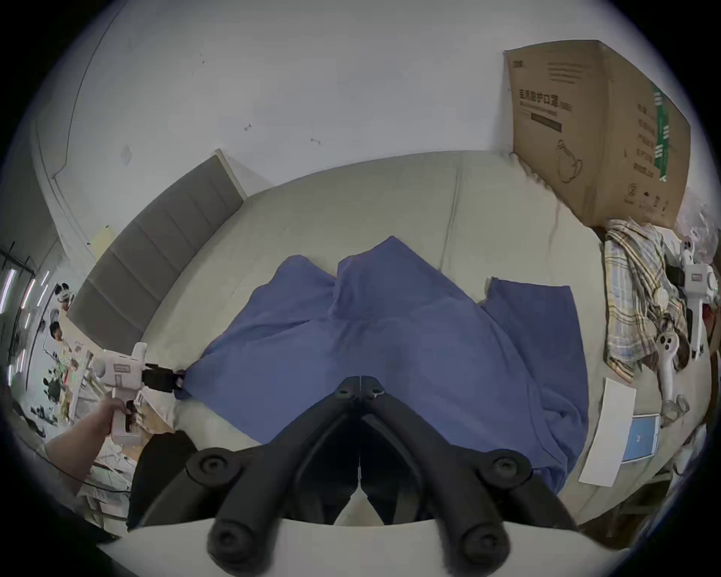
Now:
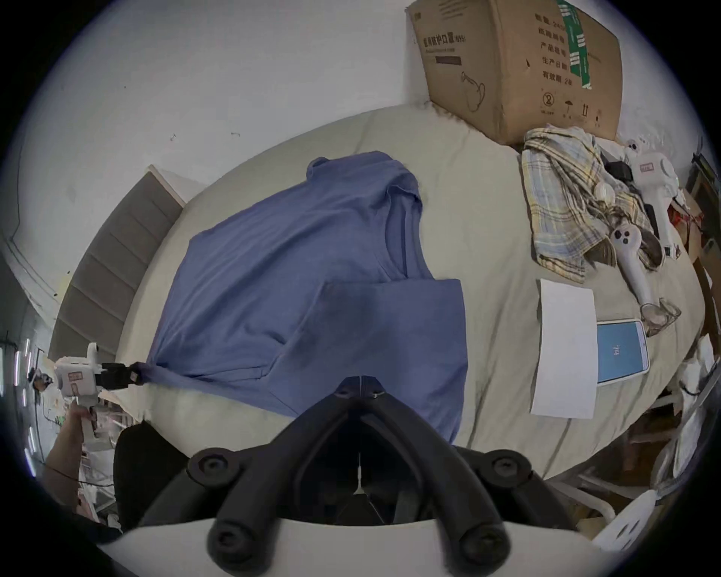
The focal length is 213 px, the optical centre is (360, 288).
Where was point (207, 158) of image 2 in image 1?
[280, 158]
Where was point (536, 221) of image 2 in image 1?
[611, 323]
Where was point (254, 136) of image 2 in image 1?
[334, 148]
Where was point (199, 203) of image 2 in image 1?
[264, 201]
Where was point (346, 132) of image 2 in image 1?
[438, 172]
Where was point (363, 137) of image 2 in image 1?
[459, 185]
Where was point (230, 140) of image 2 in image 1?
[308, 146]
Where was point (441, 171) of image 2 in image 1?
[542, 252]
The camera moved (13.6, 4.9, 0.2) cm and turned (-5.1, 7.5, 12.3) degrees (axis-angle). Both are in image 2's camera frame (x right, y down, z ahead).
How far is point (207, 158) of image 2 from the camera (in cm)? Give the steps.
In image 1: (280, 158)
Lens distortion: too large to triangulate
Depth ≈ 81.1 cm
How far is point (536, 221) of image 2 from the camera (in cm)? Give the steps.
In image 1: (611, 323)
Lens distortion: too large to triangulate
Depth ≈ 23.1 cm
